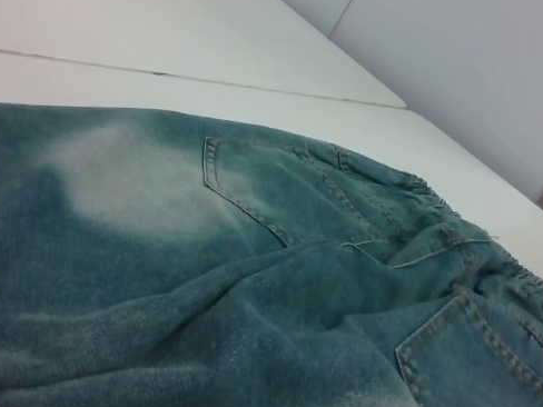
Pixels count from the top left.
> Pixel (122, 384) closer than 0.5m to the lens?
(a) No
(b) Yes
(b)
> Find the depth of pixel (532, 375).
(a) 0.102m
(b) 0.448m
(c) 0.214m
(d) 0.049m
(b)
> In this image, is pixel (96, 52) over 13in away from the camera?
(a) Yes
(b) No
(a)
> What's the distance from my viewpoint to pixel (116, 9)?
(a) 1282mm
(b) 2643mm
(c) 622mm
(c)
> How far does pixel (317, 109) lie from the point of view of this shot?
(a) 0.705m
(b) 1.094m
(a)
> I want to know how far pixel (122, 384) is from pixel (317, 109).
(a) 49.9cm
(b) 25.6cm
(a)
